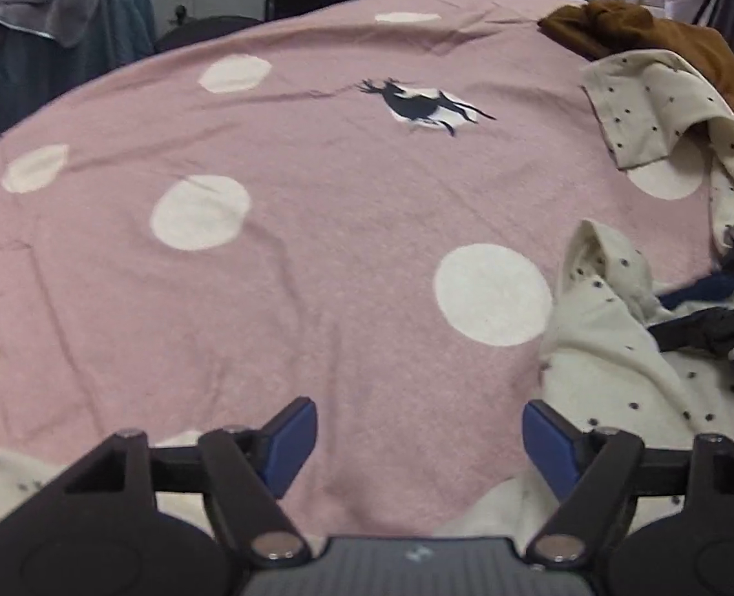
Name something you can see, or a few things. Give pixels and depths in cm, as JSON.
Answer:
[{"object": "brown garment", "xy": [658, 44], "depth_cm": 33.0}, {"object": "pink spotted blanket", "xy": [283, 264], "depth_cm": 26.8}]

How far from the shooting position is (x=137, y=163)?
323 millimetres

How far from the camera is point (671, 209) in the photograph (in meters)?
0.302

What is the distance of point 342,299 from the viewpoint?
0.255 metres

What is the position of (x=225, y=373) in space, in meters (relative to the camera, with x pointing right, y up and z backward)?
(-0.071, -0.038, -0.231)

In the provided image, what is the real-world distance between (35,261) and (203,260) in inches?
4.97

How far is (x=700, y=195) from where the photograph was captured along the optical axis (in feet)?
0.975

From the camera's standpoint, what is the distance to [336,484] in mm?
204

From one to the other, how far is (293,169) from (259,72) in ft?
0.512

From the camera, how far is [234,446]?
0.093 metres

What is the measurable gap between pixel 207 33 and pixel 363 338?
3.684 ft

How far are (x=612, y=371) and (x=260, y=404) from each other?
0.549 feet

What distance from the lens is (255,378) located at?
23.0 cm

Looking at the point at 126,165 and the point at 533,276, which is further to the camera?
the point at 126,165

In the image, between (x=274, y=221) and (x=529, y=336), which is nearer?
(x=529, y=336)

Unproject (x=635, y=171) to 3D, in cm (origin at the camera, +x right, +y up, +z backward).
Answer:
(21.1, 10.1, -32.5)

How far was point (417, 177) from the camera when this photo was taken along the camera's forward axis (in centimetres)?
31.8

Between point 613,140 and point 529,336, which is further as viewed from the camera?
point 613,140
